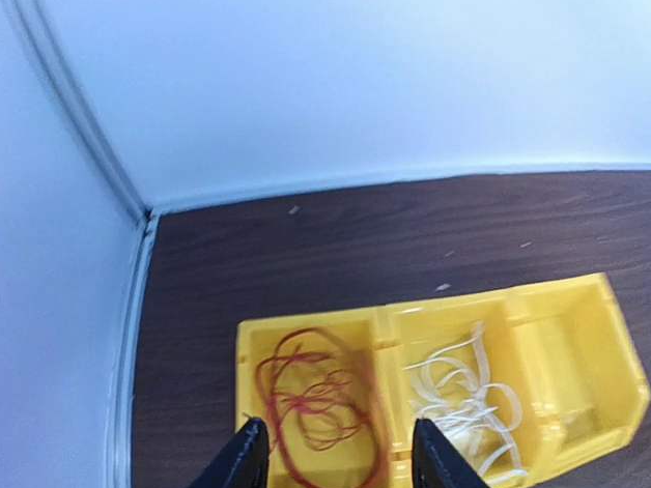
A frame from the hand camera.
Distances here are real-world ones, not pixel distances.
(1) Between the point at (242, 276) and the point at (435, 290), how far is it? Round it. Answer in a sentence.
Solution: distance from the point at (435, 290) to the point at (242, 276) is roughly 9 inches
(2) Does the point at (190, 279) appear closer to the camera than the point at (294, 22) in this picture? (yes/no)
Solution: no
(3) What's the depth of the point at (103, 12) in this frame? Round it. Answer in a sentence.
Solution: Relative to the camera, the point at (103, 12) sits at a depth of 11 inches.
(4) Find the real distance, not the image one, between the point at (294, 22) and the point at (184, 144). Round it. Answer in a sentence.
Solution: The point at (294, 22) and the point at (184, 144) are 9 inches apart.
(5) What's the distance to the point at (184, 144) from the camera position? Round it. Answer in a sentence.
Solution: The z-distance from the camera to the point at (184, 144) is 17 inches.
(6) What's the range from the camera to the point at (435, 290)? Round it. Answer in a sentence.
Solution: The distance from the camera to the point at (435, 290) is 15 inches.
